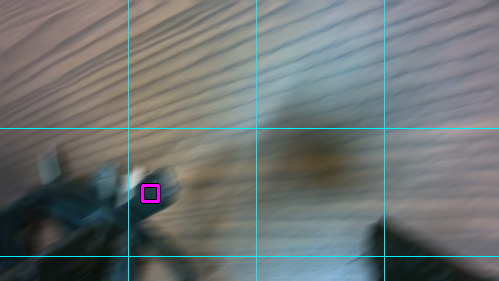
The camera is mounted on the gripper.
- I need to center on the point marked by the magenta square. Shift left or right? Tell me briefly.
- Left, I think.
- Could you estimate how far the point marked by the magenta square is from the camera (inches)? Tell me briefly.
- About 3 in.
